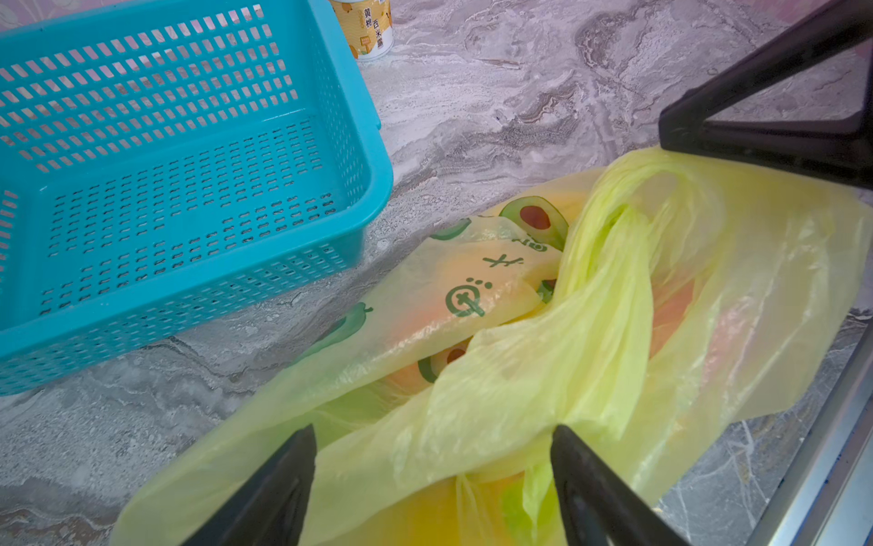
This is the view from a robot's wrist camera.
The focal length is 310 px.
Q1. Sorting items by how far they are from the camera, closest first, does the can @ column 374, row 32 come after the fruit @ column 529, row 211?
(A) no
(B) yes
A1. (B) yes

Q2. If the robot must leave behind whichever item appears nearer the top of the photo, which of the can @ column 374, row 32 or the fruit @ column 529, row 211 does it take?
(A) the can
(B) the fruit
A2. (B) the fruit

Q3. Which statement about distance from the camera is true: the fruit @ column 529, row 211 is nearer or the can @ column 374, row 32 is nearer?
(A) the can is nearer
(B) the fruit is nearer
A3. (B) the fruit is nearer

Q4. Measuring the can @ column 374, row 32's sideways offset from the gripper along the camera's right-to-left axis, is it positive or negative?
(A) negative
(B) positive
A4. (B) positive

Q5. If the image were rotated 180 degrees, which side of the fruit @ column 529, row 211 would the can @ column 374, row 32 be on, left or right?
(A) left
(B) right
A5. (B) right

